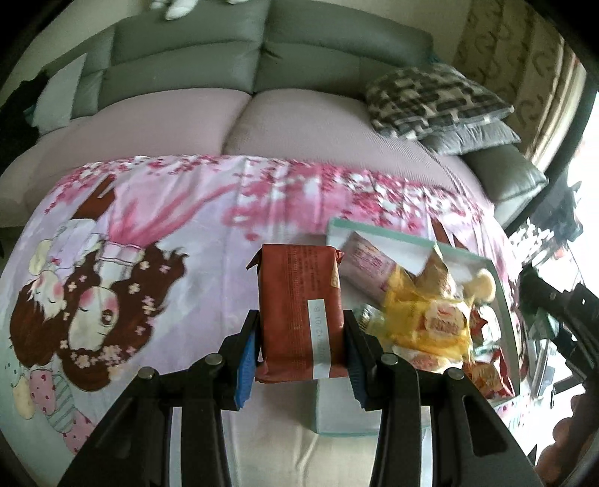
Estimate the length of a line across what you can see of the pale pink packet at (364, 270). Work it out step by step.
Physical size ≈ 4.6 cm
Opposite edges: (353, 285), (380, 251)
Size in pixels = √((380 - 353)² + (285 - 251)²) = 43 px
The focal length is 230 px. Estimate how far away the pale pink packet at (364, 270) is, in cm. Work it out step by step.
Distance = focal length · physical size / size in pixels = 230 · 4.6 / 43 = 24.6 cm
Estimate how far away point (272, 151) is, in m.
0.413
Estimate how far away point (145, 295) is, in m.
0.206
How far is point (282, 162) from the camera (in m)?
0.380
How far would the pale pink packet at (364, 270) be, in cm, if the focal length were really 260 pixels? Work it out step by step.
Distance = focal length · physical size / size in pixels = 260 · 4.6 / 43 = 27.8 cm
